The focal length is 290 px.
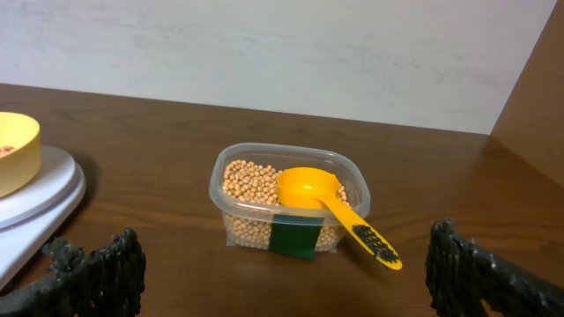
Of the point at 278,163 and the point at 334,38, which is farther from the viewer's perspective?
the point at 334,38

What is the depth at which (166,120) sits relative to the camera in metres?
0.529

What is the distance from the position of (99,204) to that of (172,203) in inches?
3.20

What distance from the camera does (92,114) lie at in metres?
0.517

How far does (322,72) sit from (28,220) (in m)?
0.505

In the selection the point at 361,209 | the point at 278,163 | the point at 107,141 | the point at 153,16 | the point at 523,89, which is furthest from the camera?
the point at 523,89

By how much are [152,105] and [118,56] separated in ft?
0.349

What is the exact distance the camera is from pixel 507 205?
0.415 m

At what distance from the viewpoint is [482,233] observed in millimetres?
358

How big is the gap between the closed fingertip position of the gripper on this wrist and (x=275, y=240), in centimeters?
19.1

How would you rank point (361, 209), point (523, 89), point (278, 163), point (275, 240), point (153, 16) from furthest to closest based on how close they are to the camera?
point (523, 89) → point (153, 16) → point (278, 163) → point (275, 240) → point (361, 209)

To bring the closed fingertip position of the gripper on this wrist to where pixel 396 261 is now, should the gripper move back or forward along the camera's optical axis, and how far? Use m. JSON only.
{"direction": "forward", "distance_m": 0.108}

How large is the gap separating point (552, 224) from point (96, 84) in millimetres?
800

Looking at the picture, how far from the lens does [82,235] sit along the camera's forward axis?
0.291m

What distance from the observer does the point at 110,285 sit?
0.265 ft

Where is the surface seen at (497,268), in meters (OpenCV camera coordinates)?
(0.050, 0.026, 0.065)

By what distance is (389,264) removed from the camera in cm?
20.2

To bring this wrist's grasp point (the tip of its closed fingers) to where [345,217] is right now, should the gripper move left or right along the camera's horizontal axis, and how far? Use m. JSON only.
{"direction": "right", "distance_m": 0.058}

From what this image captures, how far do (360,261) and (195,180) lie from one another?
232 millimetres

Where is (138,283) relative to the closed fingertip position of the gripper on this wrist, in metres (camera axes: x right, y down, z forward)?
(-0.047, 0.008, 0.000)

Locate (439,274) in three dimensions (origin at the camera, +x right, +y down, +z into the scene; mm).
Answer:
(47, 35, 84)

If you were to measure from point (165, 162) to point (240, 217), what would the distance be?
21.5 centimetres

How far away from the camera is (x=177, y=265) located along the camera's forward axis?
0.273 m

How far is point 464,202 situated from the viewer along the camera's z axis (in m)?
0.410

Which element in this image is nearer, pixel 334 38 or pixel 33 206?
pixel 33 206

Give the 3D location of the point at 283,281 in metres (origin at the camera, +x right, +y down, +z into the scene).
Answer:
(0.004, 0.118, 0.270)
